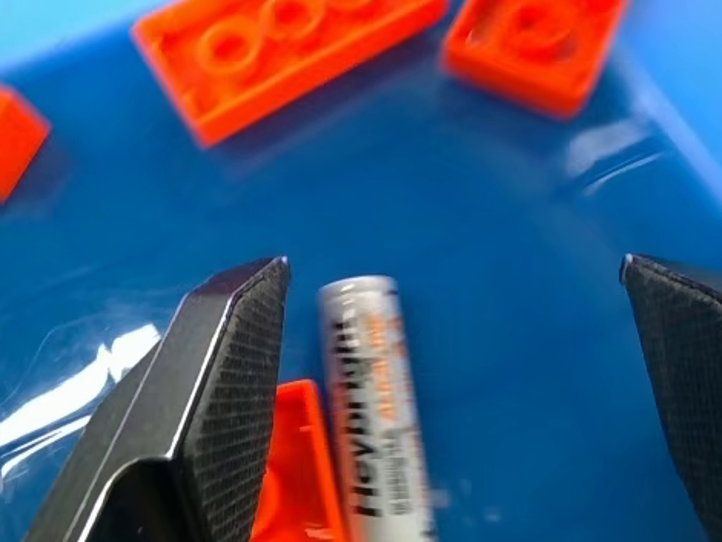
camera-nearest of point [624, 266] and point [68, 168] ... point [624, 266]
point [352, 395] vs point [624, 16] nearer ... point [352, 395]
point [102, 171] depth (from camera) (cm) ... 14.8
